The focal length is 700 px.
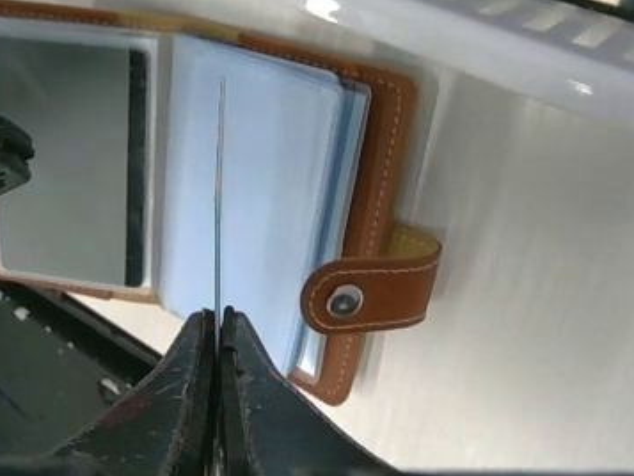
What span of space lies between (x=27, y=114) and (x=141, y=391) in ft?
0.51

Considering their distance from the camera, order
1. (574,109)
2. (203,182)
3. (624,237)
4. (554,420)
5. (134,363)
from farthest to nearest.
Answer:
(134,363) > (203,182) > (554,420) > (624,237) > (574,109)

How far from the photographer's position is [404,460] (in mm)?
223

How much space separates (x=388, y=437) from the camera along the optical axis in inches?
8.80

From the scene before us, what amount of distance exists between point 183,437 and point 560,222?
121 millimetres

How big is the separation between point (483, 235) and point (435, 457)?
7.5 centimetres

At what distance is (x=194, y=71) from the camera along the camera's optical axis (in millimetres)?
207

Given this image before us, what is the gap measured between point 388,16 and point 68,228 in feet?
0.48

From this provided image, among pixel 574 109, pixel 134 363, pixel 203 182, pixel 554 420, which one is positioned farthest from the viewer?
pixel 134 363

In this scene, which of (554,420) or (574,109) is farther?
(554,420)

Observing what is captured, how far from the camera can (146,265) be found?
9.52 inches

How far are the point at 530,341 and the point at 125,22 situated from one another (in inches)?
5.90

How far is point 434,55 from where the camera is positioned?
133mm

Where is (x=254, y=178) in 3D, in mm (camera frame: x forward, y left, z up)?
(207, 19, 18)

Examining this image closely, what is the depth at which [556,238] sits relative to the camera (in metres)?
0.17

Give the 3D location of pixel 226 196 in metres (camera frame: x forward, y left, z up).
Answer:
(0.215, 0.028, 0.013)

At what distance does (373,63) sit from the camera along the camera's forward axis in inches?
7.29

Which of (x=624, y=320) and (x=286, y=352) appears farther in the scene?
(x=286, y=352)

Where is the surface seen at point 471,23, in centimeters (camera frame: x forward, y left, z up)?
(12.9, -2.8, 3.9)

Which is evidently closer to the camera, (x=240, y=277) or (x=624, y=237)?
(x=624, y=237)

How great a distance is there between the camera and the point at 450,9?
133 millimetres

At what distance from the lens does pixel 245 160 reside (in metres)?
0.21

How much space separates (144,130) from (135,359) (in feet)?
0.37
